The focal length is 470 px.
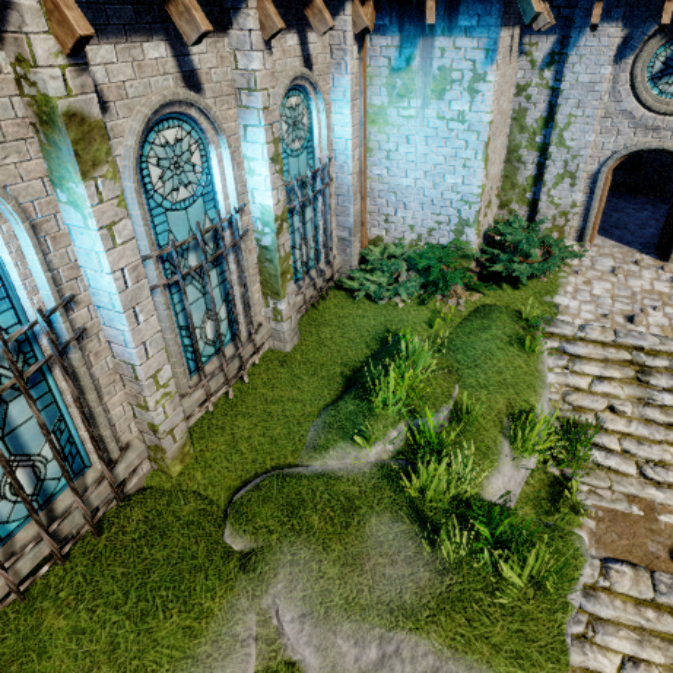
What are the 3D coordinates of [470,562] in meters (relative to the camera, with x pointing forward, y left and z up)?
(5.44, -1.53, -2.51)

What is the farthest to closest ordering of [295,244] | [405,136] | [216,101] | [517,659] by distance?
1. [405,136]
2. [295,244]
3. [216,101]
4. [517,659]

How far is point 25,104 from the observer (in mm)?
4161

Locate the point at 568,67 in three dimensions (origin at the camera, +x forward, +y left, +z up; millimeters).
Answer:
(9974, -5430, 6279)

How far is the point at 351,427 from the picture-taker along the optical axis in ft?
23.3

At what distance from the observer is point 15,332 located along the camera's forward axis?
14.7 ft

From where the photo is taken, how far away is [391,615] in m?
5.05

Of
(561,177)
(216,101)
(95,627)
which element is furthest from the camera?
(561,177)

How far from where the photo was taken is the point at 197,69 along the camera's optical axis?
5.78 m

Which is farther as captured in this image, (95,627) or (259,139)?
(259,139)

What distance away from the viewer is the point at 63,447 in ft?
18.7

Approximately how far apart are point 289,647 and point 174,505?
2.36m

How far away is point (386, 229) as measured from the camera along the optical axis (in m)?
11.3

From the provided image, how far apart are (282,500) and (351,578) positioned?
132 cm

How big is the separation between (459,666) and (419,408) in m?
3.30

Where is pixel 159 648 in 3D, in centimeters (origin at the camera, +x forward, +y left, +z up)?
(500, 168, -299)

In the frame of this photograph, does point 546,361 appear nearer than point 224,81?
No

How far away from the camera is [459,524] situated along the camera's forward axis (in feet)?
19.1

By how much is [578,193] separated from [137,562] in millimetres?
11938

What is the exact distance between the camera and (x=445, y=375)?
820cm

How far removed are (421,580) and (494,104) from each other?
841cm

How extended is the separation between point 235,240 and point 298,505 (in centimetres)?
382

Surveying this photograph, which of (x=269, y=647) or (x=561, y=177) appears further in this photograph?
(x=561, y=177)
